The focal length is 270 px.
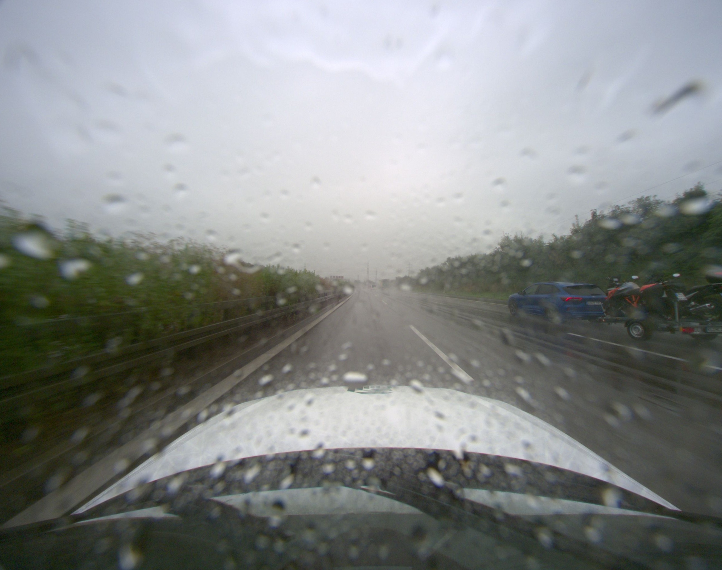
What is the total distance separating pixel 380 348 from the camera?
21.2 feet

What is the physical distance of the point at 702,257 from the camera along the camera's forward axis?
1695 centimetres

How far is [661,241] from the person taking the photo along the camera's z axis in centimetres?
1844

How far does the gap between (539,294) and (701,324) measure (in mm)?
5330

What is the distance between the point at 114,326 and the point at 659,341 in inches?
433

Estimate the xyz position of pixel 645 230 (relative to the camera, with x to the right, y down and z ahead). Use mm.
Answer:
(20180, -3790, 19513)

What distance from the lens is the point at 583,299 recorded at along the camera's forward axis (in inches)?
351

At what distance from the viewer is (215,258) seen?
554 cm

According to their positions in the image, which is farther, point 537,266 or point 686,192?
point 537,266

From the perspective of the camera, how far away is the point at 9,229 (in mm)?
2491

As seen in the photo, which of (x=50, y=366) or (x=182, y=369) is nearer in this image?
(x=50, y=366)

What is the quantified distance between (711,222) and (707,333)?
17.8m

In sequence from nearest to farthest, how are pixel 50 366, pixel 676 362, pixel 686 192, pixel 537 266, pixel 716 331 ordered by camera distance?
1. pixel 50 366
2. pixel 716 331
3. pixel 676 362
4. pixel 686 192
5. pixel 537 266

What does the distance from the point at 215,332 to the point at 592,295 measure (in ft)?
36.1

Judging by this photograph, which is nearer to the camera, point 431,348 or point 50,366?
point 50,366

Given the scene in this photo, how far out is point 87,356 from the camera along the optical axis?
3003 mm

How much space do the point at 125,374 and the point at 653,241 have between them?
2779cm

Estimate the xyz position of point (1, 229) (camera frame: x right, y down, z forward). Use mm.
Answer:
(-3157, -463, 2337)

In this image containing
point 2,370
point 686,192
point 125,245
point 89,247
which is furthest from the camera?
point 686,192

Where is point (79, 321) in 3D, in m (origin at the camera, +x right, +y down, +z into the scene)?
(-3.28, 0.43, 3.10)

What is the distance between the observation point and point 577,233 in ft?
90.2

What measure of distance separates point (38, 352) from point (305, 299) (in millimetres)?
10908

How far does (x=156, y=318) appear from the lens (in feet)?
13.8
